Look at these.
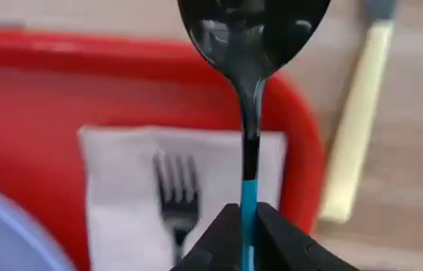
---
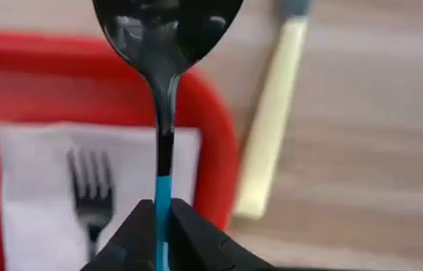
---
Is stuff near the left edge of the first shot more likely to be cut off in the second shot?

yes

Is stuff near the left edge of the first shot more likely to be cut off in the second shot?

yes

